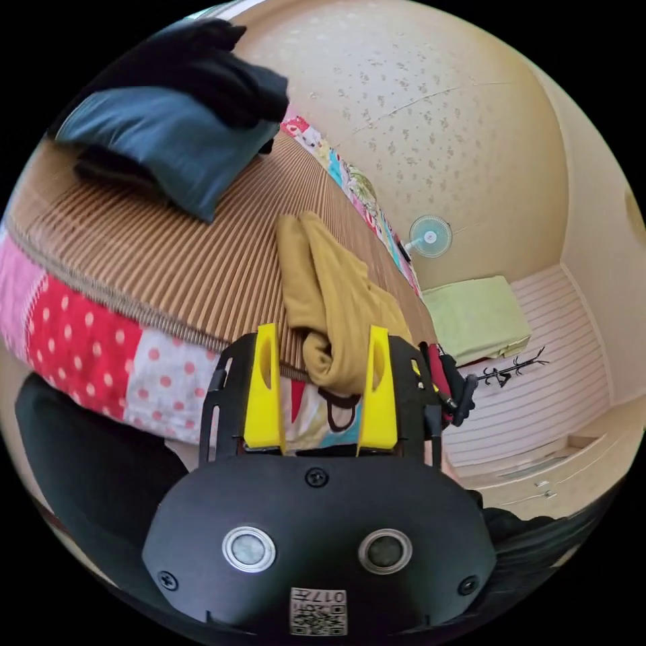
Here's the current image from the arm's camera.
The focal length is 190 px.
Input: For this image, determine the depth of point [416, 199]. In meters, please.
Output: 1.515m.
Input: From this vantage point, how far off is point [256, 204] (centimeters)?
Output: 28.1cm.
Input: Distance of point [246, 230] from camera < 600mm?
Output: Yes.
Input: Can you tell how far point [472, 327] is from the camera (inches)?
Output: 81.3in.
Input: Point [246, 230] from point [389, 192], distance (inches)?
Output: 73.4in.
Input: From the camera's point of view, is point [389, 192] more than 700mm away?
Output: Yes.
